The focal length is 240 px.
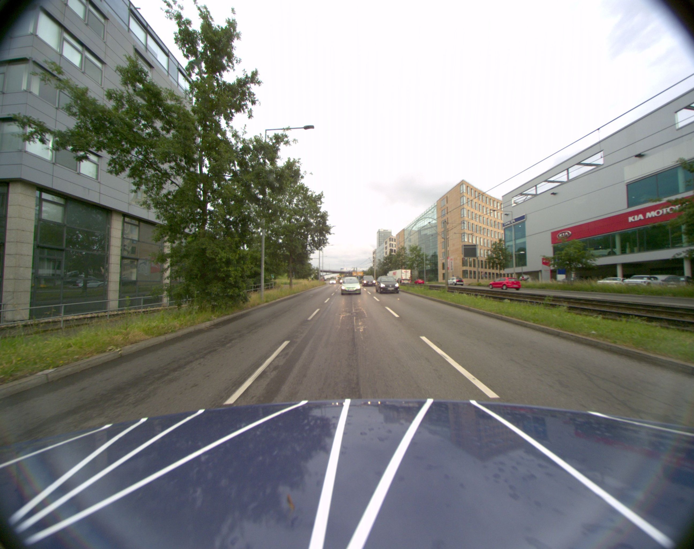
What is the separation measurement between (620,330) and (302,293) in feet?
68.4

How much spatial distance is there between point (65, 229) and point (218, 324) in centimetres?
1555

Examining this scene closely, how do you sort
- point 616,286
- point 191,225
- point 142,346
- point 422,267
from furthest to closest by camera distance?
point 422,267
point 616,286
point 191,225
point 142,346

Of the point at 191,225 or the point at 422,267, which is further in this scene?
the point at 422,267

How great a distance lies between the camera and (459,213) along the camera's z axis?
70.1 metres

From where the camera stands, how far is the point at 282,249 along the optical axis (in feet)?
91.8

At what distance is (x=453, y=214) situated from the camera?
240ft

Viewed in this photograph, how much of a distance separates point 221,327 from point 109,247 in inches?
658

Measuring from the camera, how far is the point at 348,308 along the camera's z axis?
12.7 m

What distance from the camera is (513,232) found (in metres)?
35.6

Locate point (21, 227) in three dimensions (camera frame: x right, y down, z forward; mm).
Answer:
(-17850, -2702, 13316)

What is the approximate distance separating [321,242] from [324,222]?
2140mm

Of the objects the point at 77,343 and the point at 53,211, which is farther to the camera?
the point at 53,211

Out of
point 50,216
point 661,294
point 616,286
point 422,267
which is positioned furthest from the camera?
point 422,267

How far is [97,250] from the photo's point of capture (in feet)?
56.7

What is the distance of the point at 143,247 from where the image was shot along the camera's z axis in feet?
69.1

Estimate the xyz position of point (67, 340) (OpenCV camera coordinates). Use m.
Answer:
(-8.01, 1.78, 6.94)

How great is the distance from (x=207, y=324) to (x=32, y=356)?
12.7 ft

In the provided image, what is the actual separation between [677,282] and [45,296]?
143 feet

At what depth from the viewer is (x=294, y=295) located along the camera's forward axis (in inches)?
819

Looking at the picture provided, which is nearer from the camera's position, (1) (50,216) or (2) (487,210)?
(1) (50,216)

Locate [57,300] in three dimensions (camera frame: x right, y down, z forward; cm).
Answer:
(-1792, 145, 1501)

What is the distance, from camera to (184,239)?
37.4 ft
